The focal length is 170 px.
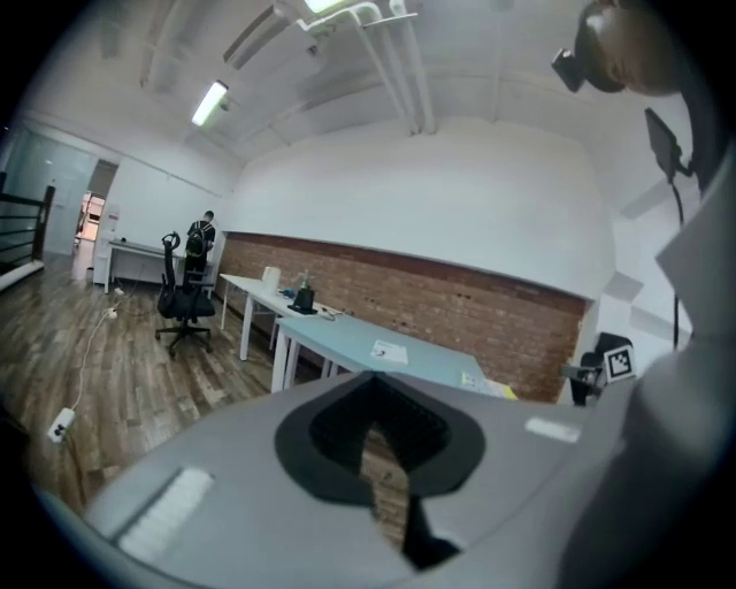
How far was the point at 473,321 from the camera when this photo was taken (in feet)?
3.968

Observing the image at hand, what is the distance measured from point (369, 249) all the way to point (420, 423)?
1534 mm

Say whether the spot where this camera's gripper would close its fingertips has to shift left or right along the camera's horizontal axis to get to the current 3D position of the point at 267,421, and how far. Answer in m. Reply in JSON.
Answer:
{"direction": "left", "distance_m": 0.048}

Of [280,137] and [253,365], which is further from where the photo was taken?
[280,137]

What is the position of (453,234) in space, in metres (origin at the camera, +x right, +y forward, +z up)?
(0.627, 1.205, 0.411)

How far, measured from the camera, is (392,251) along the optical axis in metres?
1.403

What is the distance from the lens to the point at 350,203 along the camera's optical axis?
159.3cm

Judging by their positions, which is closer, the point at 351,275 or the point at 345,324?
the point at 345,324

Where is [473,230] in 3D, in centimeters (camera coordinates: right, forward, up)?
(76.5, 114.9, 43.2)

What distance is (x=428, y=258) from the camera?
1304mm

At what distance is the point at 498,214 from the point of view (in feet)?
3.534

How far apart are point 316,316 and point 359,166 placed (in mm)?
1564

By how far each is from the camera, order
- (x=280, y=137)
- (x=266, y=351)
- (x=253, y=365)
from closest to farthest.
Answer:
(x=253, y=365), (x=266, y=351), (x=280, y=137)

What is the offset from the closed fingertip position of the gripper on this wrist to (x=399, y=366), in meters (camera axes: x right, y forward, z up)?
(0.124, 0.627, -0.295)

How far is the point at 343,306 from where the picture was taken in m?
1.652

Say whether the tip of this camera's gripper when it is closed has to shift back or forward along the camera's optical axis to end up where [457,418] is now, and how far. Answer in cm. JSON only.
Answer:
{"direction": "back", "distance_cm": 5.3}

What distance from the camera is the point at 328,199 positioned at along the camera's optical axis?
5.602 feet

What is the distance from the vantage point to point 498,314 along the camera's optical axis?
114.0 centimetres

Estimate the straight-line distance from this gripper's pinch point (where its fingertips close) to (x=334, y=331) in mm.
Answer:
952

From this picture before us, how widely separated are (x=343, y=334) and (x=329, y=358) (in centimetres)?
24.8

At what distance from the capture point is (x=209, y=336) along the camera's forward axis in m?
1.526

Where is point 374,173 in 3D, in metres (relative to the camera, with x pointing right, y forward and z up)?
(0.042, 1.526, 1.136)

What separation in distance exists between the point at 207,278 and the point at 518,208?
4.479 m

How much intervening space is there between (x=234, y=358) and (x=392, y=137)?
2819 millimetres

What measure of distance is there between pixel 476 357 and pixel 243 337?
6.752ft

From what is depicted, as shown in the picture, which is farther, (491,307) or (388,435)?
(491,307)

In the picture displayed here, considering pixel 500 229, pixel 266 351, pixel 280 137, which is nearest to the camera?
pixel 500 229
